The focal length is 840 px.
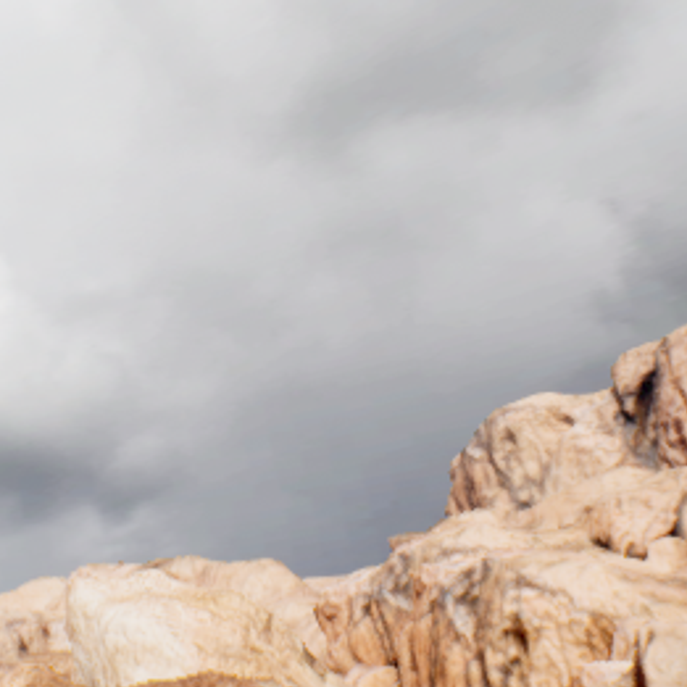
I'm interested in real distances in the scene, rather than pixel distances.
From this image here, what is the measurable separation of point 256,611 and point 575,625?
2300cm

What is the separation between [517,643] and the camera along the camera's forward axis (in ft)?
224

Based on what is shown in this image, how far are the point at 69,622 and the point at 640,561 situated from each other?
49.1m

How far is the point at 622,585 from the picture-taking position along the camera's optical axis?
68741mm

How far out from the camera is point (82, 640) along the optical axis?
61.6 meters

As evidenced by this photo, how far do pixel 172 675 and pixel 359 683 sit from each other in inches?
1294

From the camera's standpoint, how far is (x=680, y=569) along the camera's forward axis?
7919 cm

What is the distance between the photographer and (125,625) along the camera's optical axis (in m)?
58.3

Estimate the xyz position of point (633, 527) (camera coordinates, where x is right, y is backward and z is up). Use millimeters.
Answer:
(24884, -82856, -15536)

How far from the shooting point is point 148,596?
6172 centimetres

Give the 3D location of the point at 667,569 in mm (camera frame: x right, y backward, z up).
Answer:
(26528, -79741, -18300)

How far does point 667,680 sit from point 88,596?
47436mm

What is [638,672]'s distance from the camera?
27.5 metres

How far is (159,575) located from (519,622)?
27003 mm

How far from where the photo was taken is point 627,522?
274 feet

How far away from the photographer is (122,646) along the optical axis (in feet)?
189

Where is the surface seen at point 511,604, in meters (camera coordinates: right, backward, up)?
(11.79, -69.22, -18.81)
